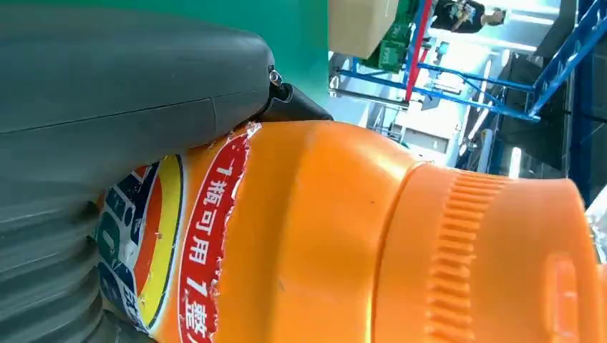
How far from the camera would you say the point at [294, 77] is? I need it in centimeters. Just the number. 67.1
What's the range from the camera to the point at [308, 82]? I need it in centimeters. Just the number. 75.0
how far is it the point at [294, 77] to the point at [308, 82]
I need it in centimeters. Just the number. 8.6
